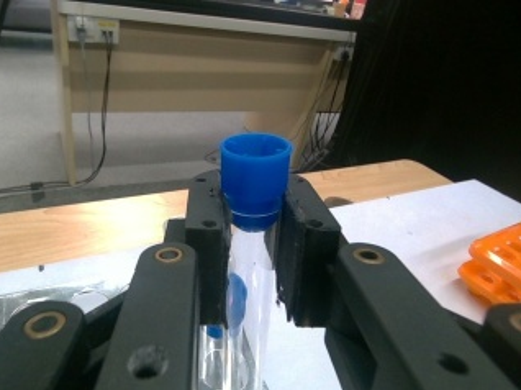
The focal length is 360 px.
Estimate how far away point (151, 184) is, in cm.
165.8
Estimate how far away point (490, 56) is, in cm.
103.5
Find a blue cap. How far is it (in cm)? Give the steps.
Location: (251, 205)
Endpoints: (256, 133), (256, 230)
Apparent size = 230 - 133 = 97 px
Actual size ≈ 2.7 cm
Distance = focal length × actual size / apparent size = 360 × 2.7 / 97 = 10.0 cm
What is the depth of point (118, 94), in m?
1.416
